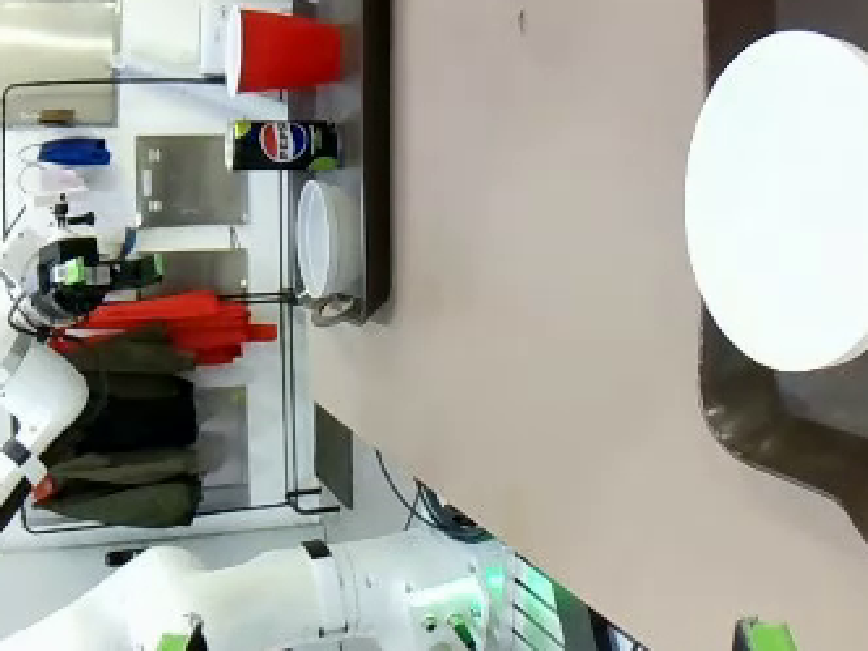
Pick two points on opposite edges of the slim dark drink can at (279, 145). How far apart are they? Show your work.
Physical span ≈ 11.7 cm
Opposite edges: (226, 145), (338, 145)
Span in pixels = 338 - 226 = 112 px
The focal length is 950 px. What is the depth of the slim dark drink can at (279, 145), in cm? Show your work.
Depth = focal length * physical span / span in pixels = 950 * 11.7 / 112 = 99.2 cm
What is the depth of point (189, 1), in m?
3.968
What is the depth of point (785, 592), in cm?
38.5
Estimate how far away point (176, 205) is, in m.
4.088
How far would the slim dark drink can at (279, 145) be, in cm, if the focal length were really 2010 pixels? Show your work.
Depth = focal length * physical span / span in pixels = 2010 * 11.7 / 112 = 210.0 cm
